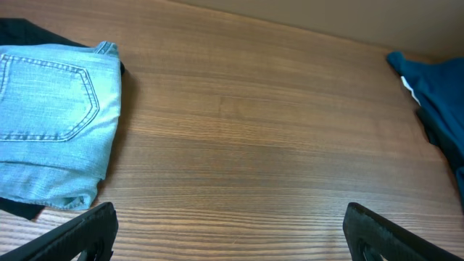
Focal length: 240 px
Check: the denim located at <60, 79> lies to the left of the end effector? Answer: Yes.
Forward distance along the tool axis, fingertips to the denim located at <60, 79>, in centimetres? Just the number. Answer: 26.1
